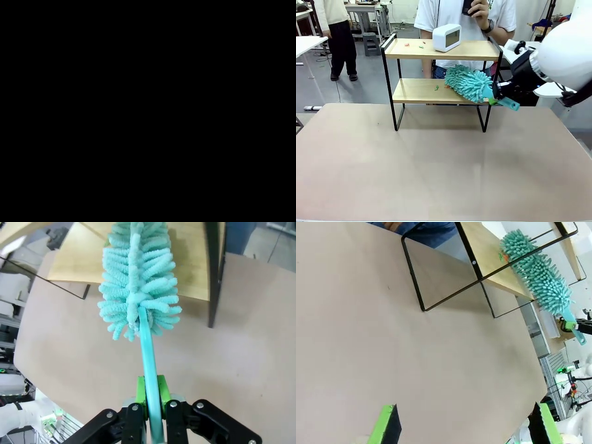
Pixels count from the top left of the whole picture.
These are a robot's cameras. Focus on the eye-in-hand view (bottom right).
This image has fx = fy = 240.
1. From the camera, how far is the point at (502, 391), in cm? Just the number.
74.3
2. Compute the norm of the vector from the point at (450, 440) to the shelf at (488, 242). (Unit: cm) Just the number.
47.5
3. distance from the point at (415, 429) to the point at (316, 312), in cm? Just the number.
26.2
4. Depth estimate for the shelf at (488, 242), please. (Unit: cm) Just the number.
56.1
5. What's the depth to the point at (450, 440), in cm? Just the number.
45.4
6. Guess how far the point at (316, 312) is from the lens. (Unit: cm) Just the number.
34.0
